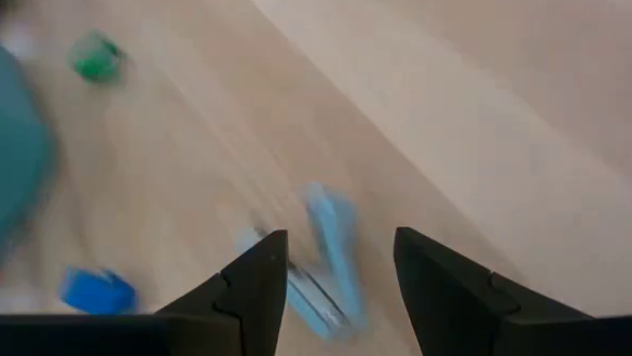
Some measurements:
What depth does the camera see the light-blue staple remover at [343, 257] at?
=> About 15 cm.
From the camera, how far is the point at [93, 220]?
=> About 24 cm.
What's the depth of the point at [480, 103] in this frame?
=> About 15 cm.
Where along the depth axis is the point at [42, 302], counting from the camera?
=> About 24 cm.
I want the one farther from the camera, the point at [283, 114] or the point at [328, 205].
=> The point at [283, 114].
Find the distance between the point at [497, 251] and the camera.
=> About 13 cm.
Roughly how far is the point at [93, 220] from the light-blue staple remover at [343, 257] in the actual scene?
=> About 19 cm.
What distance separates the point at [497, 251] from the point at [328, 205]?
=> About 7 cm.
